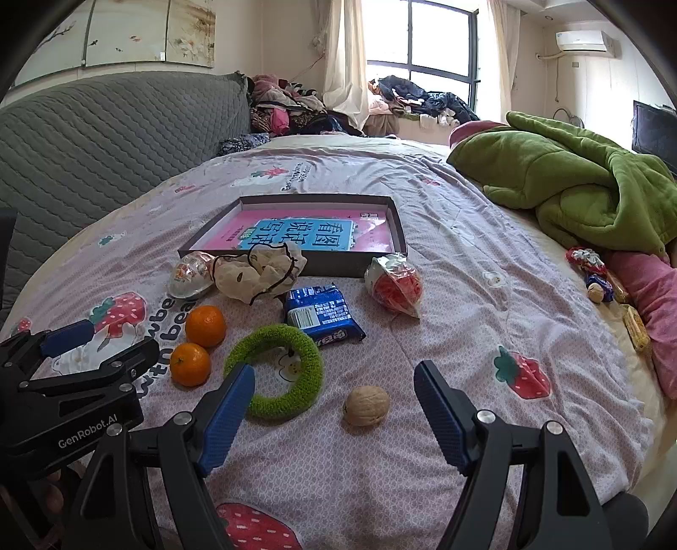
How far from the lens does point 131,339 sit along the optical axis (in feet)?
0.71

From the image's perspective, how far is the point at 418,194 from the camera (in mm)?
547

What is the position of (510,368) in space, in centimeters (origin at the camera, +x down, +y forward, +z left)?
(6.3, 18.3, -15.2)

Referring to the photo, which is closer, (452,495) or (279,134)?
(452,495)

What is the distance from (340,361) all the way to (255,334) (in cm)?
7.2

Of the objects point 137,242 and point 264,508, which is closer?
point 264,508

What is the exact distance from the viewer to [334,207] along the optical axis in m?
0.47

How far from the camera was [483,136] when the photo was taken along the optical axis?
24.08 inches

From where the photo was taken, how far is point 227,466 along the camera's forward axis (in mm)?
133

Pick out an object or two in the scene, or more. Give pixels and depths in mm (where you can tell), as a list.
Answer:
- green blanket (571,186)
- walnut (366,405): 160 mm
- pink book (296,237)
- red wrapped snack (395,283): 220 mm
- blue snack packet (322,318): 215 mm

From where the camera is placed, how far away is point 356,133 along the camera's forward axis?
79.53 inches

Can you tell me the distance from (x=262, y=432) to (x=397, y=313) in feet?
0.54

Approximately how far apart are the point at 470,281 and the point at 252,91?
2136 millimetres

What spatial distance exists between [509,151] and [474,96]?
3.17 m

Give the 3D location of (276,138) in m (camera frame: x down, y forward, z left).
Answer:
(-1.076, 1.513, 0.408)

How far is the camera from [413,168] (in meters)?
0.68

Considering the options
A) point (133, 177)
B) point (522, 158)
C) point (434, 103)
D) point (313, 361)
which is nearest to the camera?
point (313, 361)

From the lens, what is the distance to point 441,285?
0.934 feet
